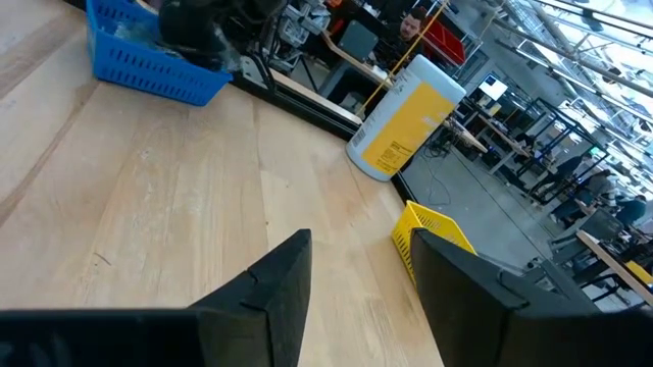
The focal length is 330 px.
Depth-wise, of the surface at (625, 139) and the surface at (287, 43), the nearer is the surface at (287, 43).
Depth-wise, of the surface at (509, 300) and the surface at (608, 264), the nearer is the surface at (509, 300).
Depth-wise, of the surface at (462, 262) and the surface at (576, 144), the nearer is the surface at (462, 262).
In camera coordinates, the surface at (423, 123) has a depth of 0.56 m.
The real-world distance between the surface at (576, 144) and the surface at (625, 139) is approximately 0.52 m.
